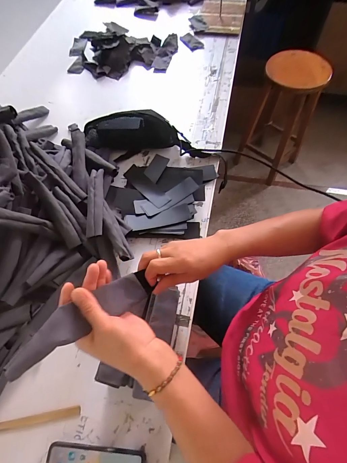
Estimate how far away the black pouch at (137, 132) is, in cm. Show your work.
Edges: (85, 137), (176, 129)
True size ≈ 26.3 cm
Size in pixels = √((176 - 85)² + (137 - 129)²) = 91 px
Focal length ≈ 260 px
Depth = focal length × true size / size in pixels = 260 × 26.3 / 91 = 75.1 cm
